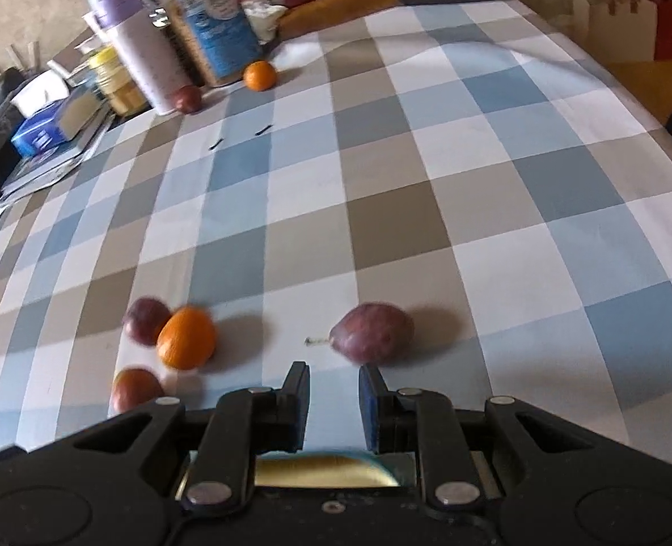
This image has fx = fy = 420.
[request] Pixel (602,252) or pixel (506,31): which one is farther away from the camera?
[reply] pixel (506,31)
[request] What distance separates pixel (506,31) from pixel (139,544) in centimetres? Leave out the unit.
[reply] 51.5
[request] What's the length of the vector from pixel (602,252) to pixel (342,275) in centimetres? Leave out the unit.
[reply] 16.5
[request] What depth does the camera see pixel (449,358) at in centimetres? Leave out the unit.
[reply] 21.7
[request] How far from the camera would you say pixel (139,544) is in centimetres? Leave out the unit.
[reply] 4.2
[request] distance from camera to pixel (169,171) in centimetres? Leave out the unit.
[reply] 41.8
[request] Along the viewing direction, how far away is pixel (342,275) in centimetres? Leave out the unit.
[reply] 27.0
